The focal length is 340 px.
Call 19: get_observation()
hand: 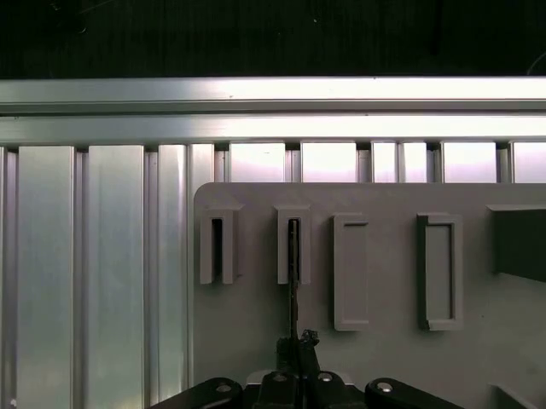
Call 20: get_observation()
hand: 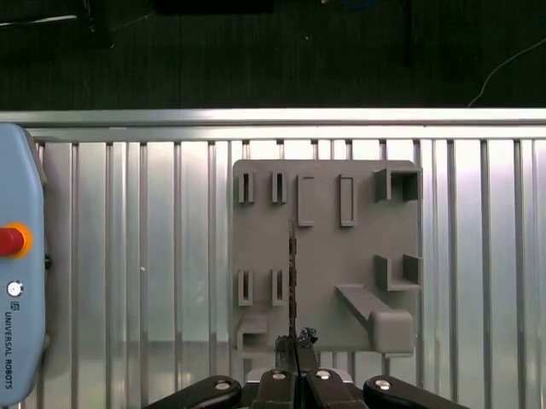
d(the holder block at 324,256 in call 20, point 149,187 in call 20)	21.4 centimeters
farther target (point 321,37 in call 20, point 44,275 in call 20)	Point 321,37 in call 20
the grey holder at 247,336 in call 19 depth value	18.1 centimeters
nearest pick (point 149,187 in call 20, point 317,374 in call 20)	Point 317,374 in call 20
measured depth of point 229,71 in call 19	100.5 centimeters
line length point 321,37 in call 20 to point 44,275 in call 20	117.5 centimeters
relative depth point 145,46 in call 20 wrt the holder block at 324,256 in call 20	81.3 centimeters
